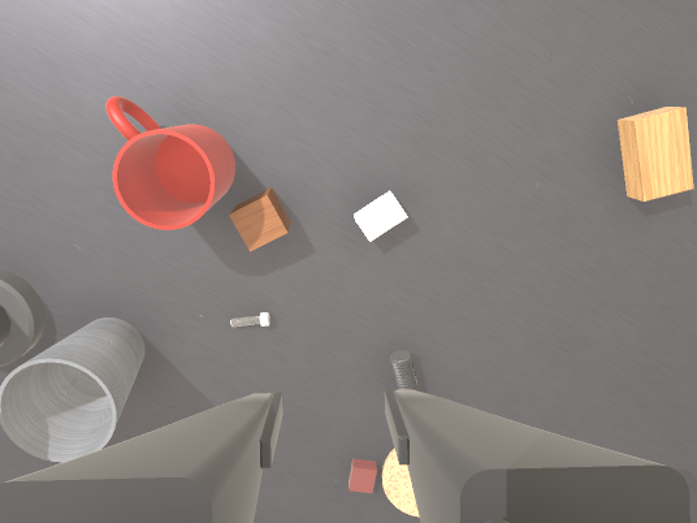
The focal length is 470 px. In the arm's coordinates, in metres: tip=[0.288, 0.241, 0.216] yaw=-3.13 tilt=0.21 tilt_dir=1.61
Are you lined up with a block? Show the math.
Block: at (380, 216)
Spot straight below the gripper: (325, 186)
Gap right in the picture ≈ 0.045 m
Gap up in the picture ≈ -0.023 m
Picture right, in the arm's axes = (cos(yaw), sin(yaw)) = (cos(-3.13), sin(-3.13)) = (-1.000, -0.012)
Picture up, in the arm's axes = (-sin(yaw), cos(yaw)) = (0.012, -1.000)
Move = gap right * picture right + gap up * picture up = 0.045 * (-1.000, -0.012) + (-0.023) * (0.012, -1.000) = (-0.045, 0.022) m
Goal = tip + move = (0.288, 0.241) + (-0.045, 0.022) = (0.243, 0.263) m
Distance to move = sqrt((-0.045)^2 + 0.022^2) = 0.050 m
Lined up (within 0.02 m)? 0.050 >= 0.02, so no
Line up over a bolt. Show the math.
Bolt: at (252, 320)
Spot straight below the gripper: (325, 186)
Gap right in the picture ≈ -0.069 m
Gap up in the picture ≈ -0.119 m
Picture right, in the arm's axes = (cos(yaw), sin(yaw)) = (cos(-3.13), sin(-3.13)) = (-1.000, -0.012)
Picture up, in the arm's axes = (-sin(yaw), cos(yaw)) = (0.012, -1.000)
Move = gap right * picture right + gap up * picture up = -0.069 * (-1.000, -0.012) + (-0.119) * (0.012, -1.000) = (0.068, 0.120) m
Goal = tip + move = (0.288, 0.241) + (0.068, 0.120) = (0.356, 0.361) m
Distance to move = sqrt(0.068^2 + 0.120^2) = 0.138 m
Lined up before moving (within 0.02 m)? 0.138 >= 0.02, so no
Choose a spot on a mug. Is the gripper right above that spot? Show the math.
Mug: at (168, 168)
Spot straight below the gripper: (325, 186)
Gap right in the picture ≈ -0.133 m
Gap up in the picture ≈ 0.021 m
Picture right, in the arm's axes = (cos(yaw), sin(yaw)) = (cos(-3.13), sin(-3.13)) = (-1.000, -0.012)
Picture up, in the arm's axes = (-sin(yaw), cos(yaw)) = (0.012, -1.000)
Move = gap right * picture right + gap up * picture up = -0.133 * (-1.000, -0.012) + 0.021 * (0.012, -1.000) = (0.133, -0.019) m
Goal = tip + move = (0.288, 0.241) + (0.133, -0.019) = (0.421, 0.222) m
Distance to move = sqrt(0.133^2 + (-0.019)^2) = 0.134 m
Lined up (within 0.02 m)? 0.134 >= 0.02, so no
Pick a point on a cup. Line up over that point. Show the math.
Cup: at (69, 397)
Spot straight below the gripper: (325, 186)
Gap right in the picture ≈ -0.226 m
Gap up in the picture ≈ -0.170 m
Picture right, in the arm's axes = (cos(yaw), sin(yaw)) = (cos(-3.13), sin(-3.13)) = (-1.000, -0.012)
Picture up, in the arm's axes = (-sin(yaw), cos(yaw)) = (0.012, -1.000)
Move = gap right * picture right + gap up * picture up = -0.226 * (-1.000, -0.012) + (-0.170) * (0.012, -1.000) = (0.224, 0.173) m
Goal = tip + move = (0.288, 0.241) + (0.224, 0.173) = (0.512, 0.414) m
Distance to move = sqrt(0.224^2 + 0.173^2) = 0.283 m
Lined up before moving (within 0.02 m)? 0.283 >= 0.02, so no
